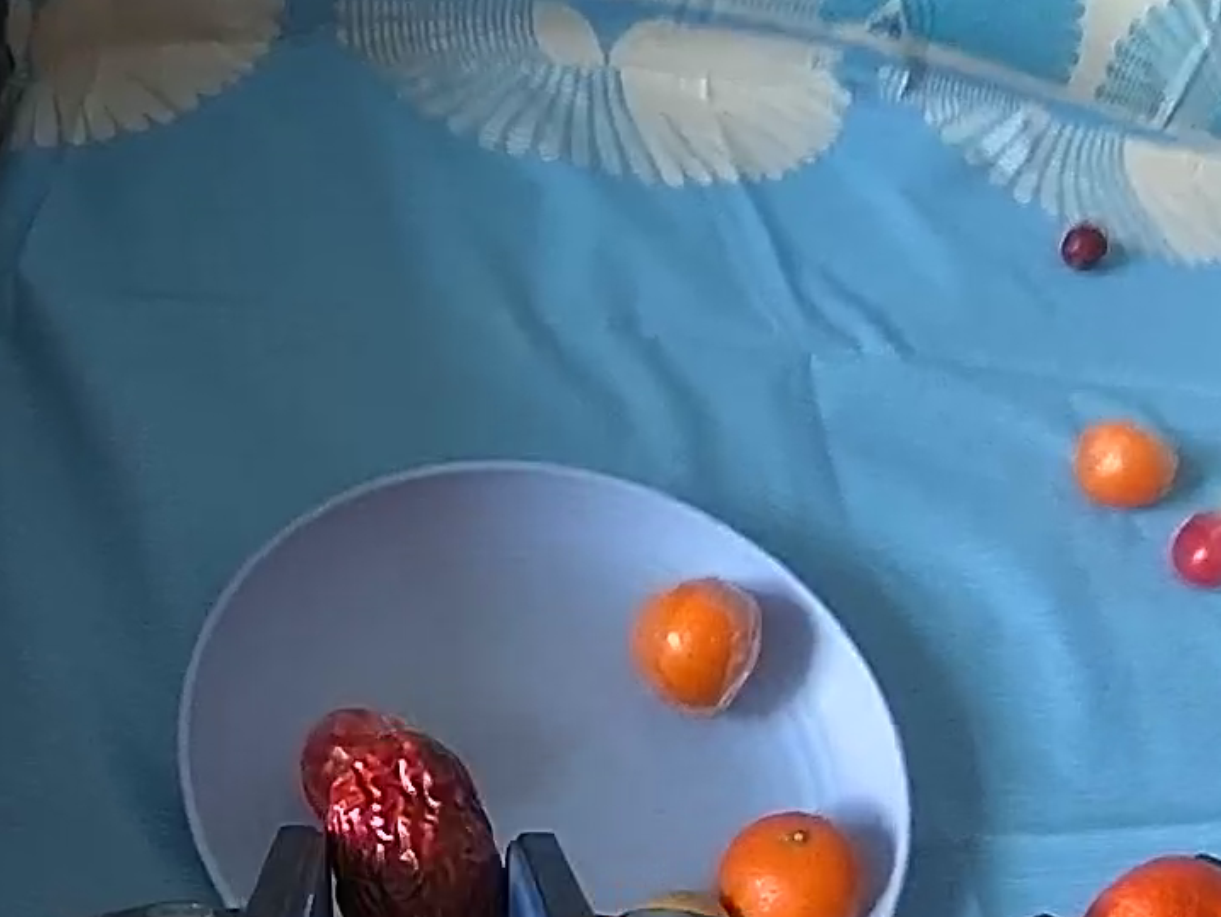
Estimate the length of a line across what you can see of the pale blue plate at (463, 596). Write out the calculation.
True size ~ 20.0 cm
Edge pixels: (190, 660), (898, 743)
Size in pixels = sqrt((898 - 190)**2 + (743 - 660)**2) = 713 px
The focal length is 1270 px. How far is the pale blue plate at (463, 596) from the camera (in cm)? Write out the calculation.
Depth = focal length * true size / size in pixels = 1270 * 20.0 / 713 = 35.6 cm
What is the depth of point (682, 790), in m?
0.35
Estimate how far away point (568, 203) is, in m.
0.54
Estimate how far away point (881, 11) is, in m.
0.61
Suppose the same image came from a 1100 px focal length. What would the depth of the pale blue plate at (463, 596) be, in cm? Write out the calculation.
Depth = focal length * true size / size in pixels = 1100 * 20.0 / 713 = 30.9 cm
